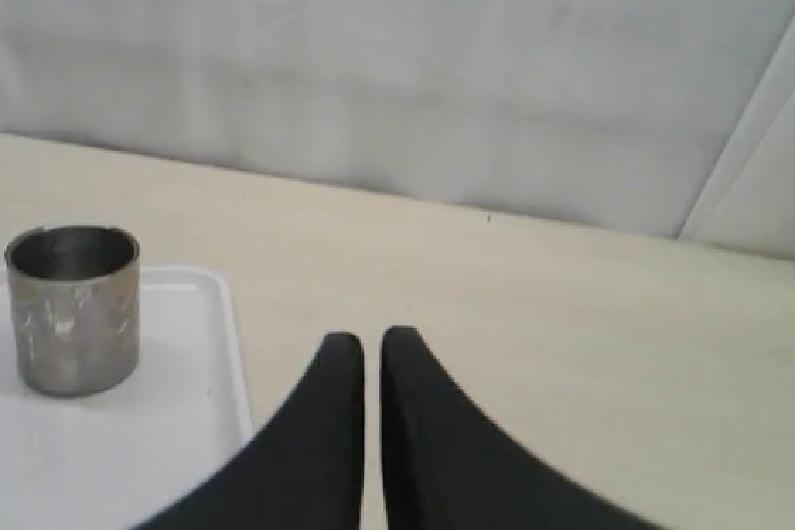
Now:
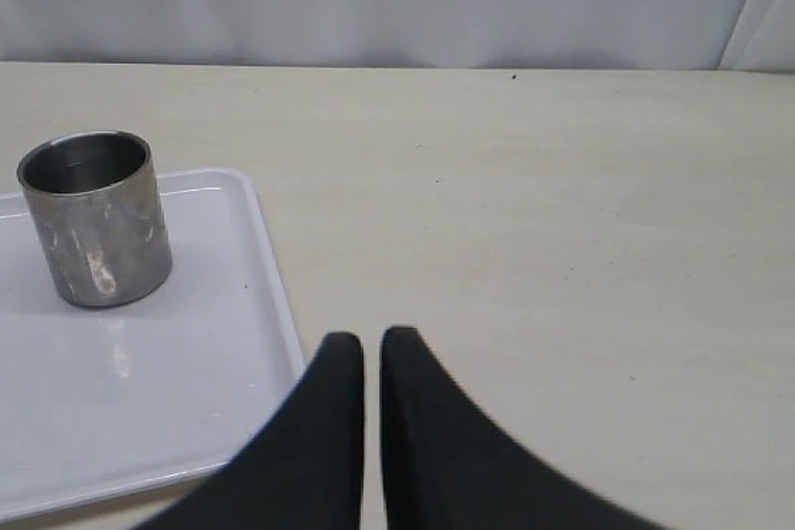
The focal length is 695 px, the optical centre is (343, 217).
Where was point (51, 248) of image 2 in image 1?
[22, 328]
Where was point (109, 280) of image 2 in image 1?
[76, 369]
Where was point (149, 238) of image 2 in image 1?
[121, 330]
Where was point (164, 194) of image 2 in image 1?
[143, 288]
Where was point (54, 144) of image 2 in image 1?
[46, 230]
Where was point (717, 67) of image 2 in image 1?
[678, 235]
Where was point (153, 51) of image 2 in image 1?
[150, 144]
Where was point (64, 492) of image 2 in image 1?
out of view
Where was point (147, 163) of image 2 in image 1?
[134, 261]
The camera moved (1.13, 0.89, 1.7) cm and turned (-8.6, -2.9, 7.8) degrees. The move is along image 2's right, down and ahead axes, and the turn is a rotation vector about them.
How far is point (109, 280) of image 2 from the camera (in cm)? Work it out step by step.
Same point in image 1: (76, 369)
Lens distortion: small
With the camera's turn undone = (76, 369) rotated by (8.6, 2.9, -7.8) degrees = (137, 292)
Shift in x = 137 - 109 = 28 px
Pixels from centre = 137 - 343 = -206 px
Depth = (focal length * move right - pixels from centre * move ahead) / shift = (695 * 1.13 - (-206) * 1.7) / 28 = (785.35 - (-350.2)) / 28 = 1135.55 / 28 = 40.6 cm
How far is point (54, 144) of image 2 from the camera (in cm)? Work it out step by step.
Same point in image 1: (46, 230)
Lens distortion: small
With the camera's turn undone = (46, 230) rotated by (8.6, 2.9, -7.8) degrees = (83, 164)
Shift in x = 83 - 54 = 29 px
Pixels from centre = 83 - 343 = -260 px
Depth = (focal length * move right - pixels from centre * move ahead) / shift = (695 * 1.13 - (-260) * 1.7) / 29 = (785.35 - (-442)) / 29 = 1227.35 / 29 = 42.3 cm
